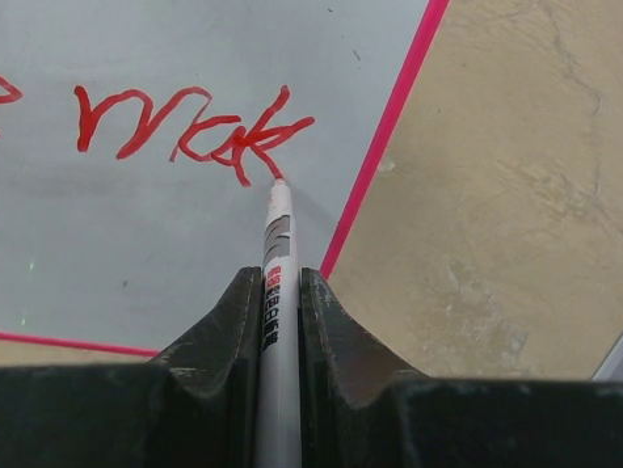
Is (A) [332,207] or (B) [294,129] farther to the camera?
(A) [332,207]

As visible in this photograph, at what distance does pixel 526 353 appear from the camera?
12.97 inches

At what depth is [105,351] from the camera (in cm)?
27.6

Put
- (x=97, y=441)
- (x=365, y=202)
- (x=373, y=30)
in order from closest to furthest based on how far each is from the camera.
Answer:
(x=97, y=441) < (x=373, y=30) < (x=365, y=202)

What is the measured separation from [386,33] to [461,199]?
0.171 m

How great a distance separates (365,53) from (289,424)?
0.122 m

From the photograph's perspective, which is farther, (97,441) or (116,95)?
(116,95)

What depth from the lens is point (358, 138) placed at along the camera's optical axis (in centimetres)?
19.1

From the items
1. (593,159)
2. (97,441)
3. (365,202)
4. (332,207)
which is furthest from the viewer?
(593,159)

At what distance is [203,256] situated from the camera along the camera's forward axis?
9.09 inches

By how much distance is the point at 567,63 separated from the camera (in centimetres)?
32.8

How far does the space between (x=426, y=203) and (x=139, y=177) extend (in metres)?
0.177

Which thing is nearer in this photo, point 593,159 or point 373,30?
point 373,30

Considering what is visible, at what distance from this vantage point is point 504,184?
0.322 m

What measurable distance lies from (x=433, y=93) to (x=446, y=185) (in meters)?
0.056

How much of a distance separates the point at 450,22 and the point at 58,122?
235mm

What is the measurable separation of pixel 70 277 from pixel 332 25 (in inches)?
6.56

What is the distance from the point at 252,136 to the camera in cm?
18.7

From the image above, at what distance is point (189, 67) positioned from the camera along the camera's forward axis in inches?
6.58

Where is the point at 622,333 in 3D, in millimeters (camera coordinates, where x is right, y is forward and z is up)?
(202, 344, -65)

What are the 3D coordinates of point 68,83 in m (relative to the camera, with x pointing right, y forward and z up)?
(-0.082, 0.168, 0.051)

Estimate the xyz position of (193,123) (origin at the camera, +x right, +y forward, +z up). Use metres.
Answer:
(-0.042, 0.182, 0.039)

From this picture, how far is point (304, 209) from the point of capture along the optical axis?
21.4 centimetres
